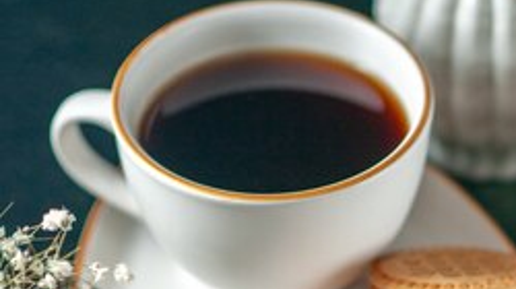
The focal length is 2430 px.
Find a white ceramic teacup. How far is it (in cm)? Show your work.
Pixel: (254, 221)
Edge pixels: (52, 126), (420, 176)
Size in pixels = √((420 − 52)² + (176 − 126)²) = 371 px
Real size ≈ 11.4 cm
Distance from the camera = focal length × real size ÷ size in pixels = 2430 × 11.4 ÷ 371 = 74.7 cm
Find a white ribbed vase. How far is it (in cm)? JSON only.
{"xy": [494, 21], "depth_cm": 79.9}
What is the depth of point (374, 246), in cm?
75.5
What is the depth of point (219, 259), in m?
0.739
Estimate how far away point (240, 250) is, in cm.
73.3
